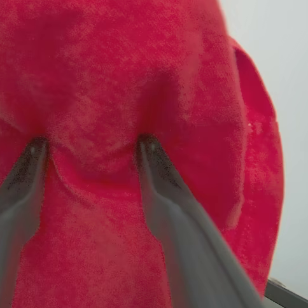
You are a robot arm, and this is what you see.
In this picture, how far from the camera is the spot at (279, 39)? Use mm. ~469 mm
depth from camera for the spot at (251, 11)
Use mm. ~474 mm
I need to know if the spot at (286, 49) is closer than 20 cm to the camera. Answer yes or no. No
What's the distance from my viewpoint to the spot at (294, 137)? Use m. ~0.513 m
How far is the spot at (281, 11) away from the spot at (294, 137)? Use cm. ~17.8 cm
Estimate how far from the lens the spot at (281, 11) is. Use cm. ~45.3 cm
